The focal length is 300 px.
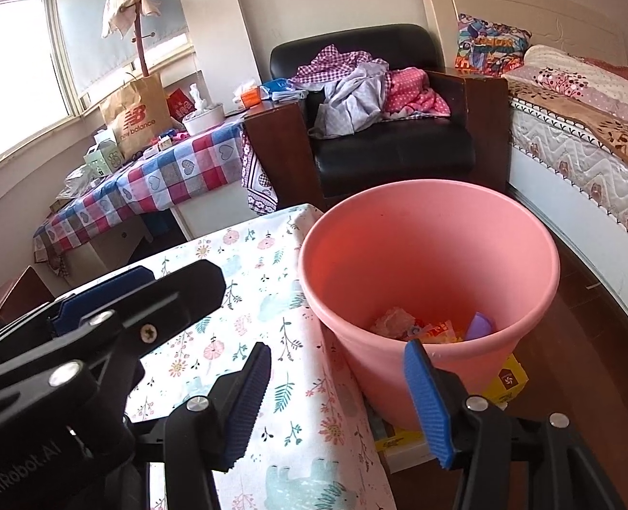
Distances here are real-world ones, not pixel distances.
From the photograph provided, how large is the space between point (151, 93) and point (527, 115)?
1.560 meters

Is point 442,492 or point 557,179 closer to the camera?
point 442,492

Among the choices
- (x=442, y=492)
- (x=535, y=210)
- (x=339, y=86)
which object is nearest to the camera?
(x=442, y=492)

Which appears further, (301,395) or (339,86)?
(339,86)

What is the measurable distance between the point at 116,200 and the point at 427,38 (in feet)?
5.178

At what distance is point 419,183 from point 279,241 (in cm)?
17.3

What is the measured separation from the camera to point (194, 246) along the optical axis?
38.2 cm

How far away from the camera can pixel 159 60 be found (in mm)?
1250

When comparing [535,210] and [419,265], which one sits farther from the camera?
[535,210]

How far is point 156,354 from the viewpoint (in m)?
0.263

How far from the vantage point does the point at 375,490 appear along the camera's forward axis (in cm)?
17.4

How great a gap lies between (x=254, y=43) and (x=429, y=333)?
1.588m

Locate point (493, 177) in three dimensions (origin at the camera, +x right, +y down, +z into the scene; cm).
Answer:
(66.5, -30.3, 94.2)

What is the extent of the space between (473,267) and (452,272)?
0.099ft

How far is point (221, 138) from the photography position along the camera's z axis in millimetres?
902

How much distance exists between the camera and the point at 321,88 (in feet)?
3.741

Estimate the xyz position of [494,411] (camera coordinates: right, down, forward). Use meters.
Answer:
(0.051, 0.044, 0.064)

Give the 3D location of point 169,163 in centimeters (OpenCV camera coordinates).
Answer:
(-51.6, -32.6, 92.6)

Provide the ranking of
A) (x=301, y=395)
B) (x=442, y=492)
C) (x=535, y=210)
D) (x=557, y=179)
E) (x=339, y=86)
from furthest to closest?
1. (x=339, y=86)
2. (x=535, y=210)
3. (x=557, y=179)
4. (x=442, y=492)
5. (x=301, y=395)

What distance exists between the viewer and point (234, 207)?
108.2 cm

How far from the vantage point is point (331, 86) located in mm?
1113

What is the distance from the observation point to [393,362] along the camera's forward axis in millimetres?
176

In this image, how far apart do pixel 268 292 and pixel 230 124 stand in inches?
34.01
